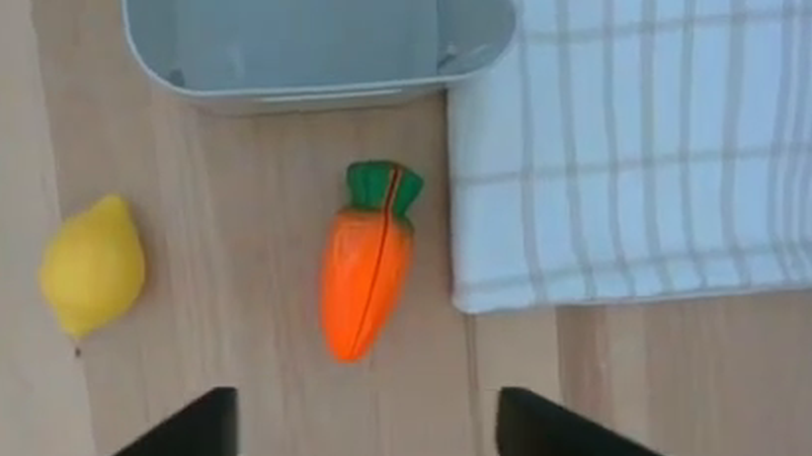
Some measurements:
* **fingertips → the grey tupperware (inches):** 9.3
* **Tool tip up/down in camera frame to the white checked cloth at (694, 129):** up
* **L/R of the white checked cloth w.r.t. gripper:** right
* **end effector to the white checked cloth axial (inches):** 8.5
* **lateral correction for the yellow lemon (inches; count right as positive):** -4.0
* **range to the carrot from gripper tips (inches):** 6.7
